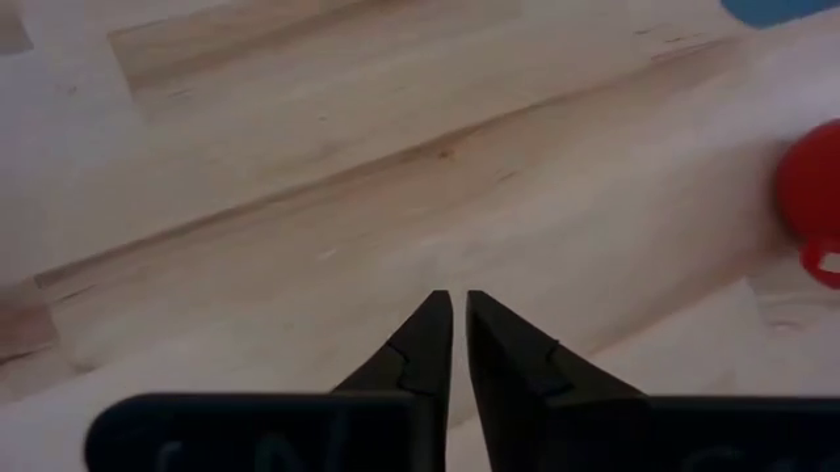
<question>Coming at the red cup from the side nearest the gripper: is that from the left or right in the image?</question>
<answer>Left.</answer>
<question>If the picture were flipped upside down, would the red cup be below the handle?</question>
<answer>Yes.</answer>
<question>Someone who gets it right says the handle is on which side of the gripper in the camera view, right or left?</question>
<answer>Right.</answer>
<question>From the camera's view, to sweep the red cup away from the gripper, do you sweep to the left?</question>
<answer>No.</answer>
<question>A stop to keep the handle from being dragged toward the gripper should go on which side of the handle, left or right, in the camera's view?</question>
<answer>Left.</answer>
